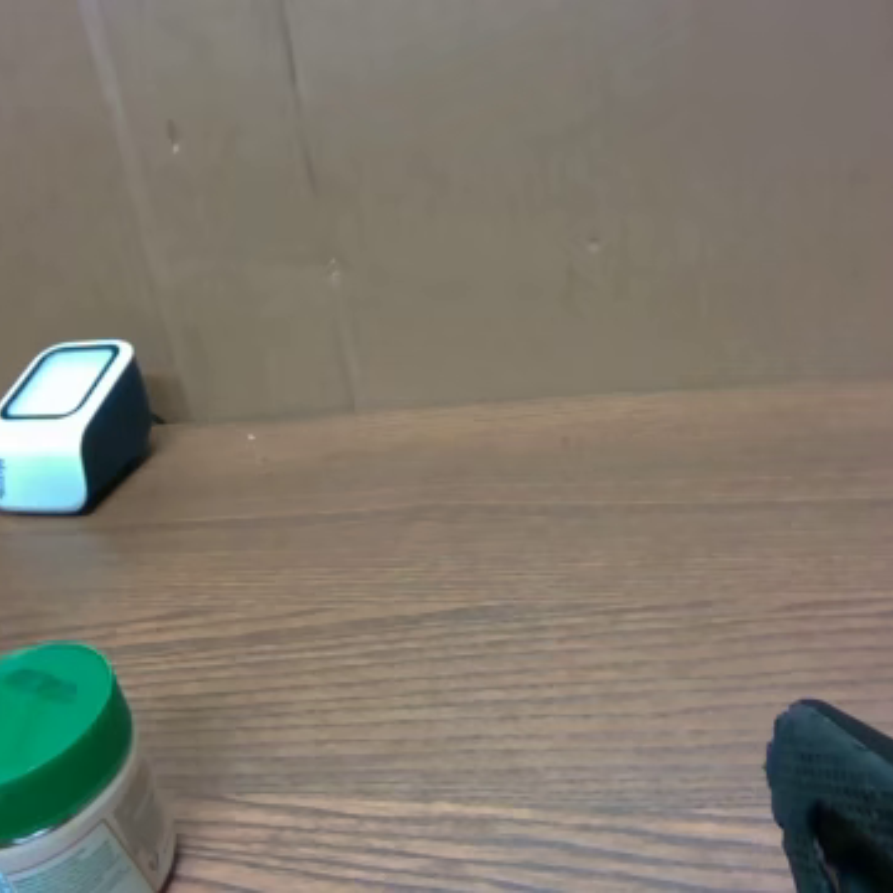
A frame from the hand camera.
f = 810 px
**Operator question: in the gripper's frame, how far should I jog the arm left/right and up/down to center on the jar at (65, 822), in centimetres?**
The in-plane displacement from the gripper axis to the jar at (65, 822) amounts to 9.9 centimetres left and 13.6 centimetres down.

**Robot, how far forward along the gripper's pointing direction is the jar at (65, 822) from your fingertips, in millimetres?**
Counting only the direction the gripper points, the jar at (65, 822) is ahead of the jaw tips by 102 millimetres.

